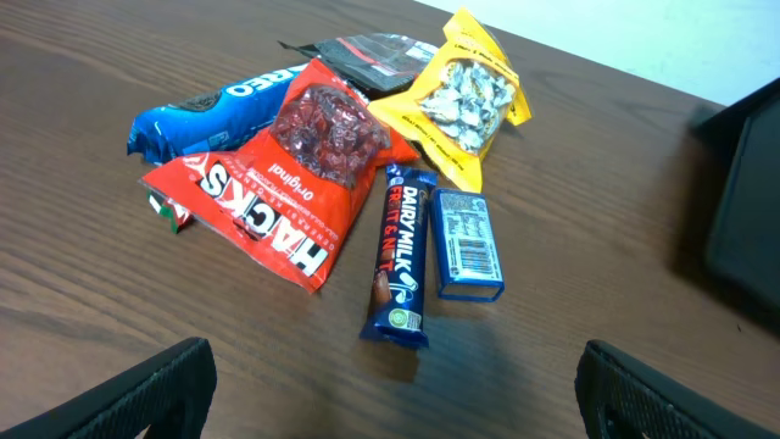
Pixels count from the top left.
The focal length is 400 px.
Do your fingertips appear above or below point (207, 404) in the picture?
Above
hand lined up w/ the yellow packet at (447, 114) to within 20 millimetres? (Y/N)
N
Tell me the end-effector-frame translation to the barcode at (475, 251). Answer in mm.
53 millimetres right, 58 millimetres down, 148 millimetres forward
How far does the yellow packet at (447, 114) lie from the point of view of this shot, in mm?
About 310 millimetres
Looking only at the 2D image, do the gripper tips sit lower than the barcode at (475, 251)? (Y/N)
Y
